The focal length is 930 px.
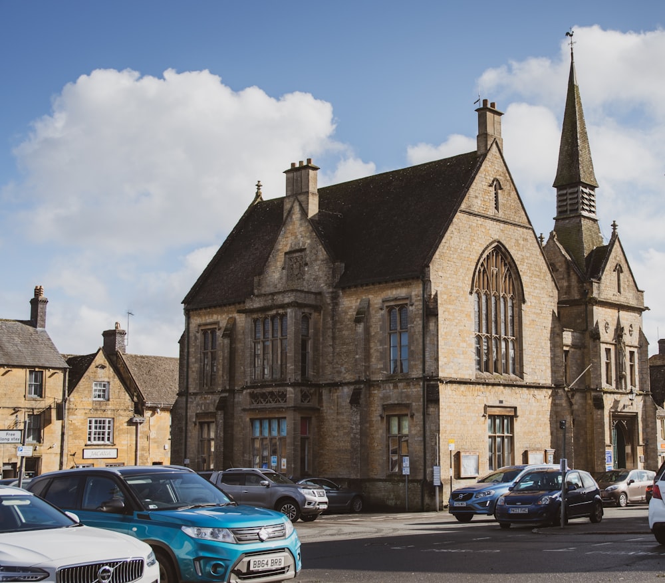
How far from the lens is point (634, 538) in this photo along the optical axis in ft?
63.8

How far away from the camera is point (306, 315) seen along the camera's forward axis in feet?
126

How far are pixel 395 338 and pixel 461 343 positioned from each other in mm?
2573

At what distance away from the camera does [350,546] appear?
61.9 feet

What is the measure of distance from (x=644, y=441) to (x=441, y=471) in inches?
617

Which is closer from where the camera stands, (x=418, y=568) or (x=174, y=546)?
(x=174, y=546)

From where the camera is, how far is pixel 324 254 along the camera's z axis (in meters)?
39.1

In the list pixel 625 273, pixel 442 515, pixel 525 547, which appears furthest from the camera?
pixel 625 273

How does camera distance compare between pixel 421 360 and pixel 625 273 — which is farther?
pixel 625 273

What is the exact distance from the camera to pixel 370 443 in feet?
120

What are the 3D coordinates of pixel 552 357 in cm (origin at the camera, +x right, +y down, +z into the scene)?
(963, 288, 4053)

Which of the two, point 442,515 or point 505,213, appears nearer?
point 442,515

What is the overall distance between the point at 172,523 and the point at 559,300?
118ft

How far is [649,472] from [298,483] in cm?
1473

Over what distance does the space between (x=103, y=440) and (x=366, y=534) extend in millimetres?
37841

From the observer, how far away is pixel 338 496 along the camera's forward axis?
33.0 m

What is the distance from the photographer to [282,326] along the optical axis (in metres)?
38.7

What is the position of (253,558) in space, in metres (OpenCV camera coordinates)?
(-0.98, 3.31, 11.52)

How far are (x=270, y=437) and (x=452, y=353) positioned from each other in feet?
28.0

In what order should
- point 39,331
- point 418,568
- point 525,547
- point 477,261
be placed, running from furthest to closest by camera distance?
point 39,331 → point 477,261 → point 525,547 → point 418,568

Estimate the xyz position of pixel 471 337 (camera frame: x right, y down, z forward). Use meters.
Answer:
(5.48, 1.81, 36.62)

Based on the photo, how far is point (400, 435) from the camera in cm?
3566

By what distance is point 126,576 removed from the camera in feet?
31.7
